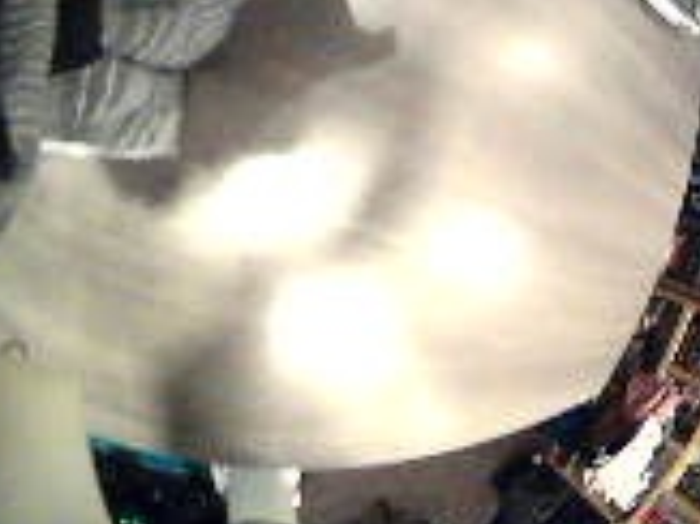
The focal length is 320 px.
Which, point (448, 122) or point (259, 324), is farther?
point (259, 324)

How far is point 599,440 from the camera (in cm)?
108.2

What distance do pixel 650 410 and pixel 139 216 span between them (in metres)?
1.676

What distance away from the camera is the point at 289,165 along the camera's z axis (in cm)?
26.4

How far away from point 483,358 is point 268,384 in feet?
0.808

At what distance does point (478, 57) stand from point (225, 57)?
9.13 inches

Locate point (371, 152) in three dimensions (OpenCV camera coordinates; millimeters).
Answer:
(17, -94, 269)

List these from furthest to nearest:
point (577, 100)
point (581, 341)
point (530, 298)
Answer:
1. point (581, 341)
2. point (530, 298)
3. point (577, 100)

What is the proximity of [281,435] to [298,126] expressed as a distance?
333 mm

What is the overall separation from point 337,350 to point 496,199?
22.4 centimetres

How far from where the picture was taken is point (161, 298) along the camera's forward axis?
0.953 feet

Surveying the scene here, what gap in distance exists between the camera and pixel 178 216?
26.7 centimetres

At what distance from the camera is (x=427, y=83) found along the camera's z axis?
25.2cm

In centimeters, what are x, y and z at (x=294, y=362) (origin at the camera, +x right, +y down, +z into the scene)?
(-5.7, 10.2, 33.5)

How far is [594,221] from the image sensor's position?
1.129 ft

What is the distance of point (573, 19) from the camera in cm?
24.0

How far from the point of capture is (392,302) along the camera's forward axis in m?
0.328

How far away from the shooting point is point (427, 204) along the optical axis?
11.63 inches

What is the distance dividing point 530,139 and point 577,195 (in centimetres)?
10.9

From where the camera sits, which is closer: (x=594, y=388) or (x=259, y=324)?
(x=259, y=324)

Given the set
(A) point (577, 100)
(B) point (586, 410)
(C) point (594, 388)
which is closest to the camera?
(A) point (577, 100)

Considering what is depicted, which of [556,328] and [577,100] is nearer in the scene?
[577,100]

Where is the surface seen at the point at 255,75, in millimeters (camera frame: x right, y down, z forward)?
(-83, -143, 232)
